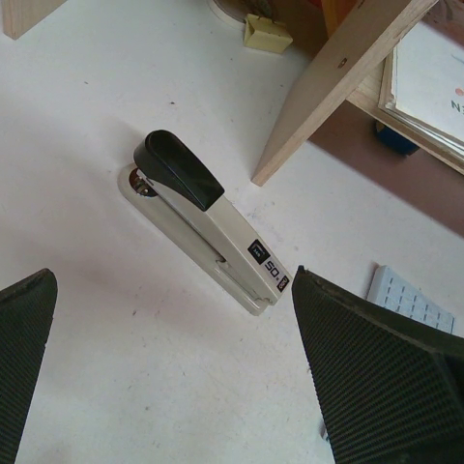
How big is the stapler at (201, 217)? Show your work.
Real size ≈ 14.1 cm
Opposite edges: (135, 150), (279, 295)
Size in pixels = √((279 - 135)² + (295 - 150)²) = 204 px
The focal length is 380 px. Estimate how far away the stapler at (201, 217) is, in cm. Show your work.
Distance from the camera = focal length · real size / size in pixels = 380 · 14.1 / 204 = 26.3 cm
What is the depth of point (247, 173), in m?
0.347
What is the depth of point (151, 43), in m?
0.381
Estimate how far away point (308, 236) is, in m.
0.338
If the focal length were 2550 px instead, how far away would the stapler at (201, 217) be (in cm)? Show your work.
Distance from the camera = focal length · real size / size in pixels = 2550 · 14.1 / 204 = 176.2 cm
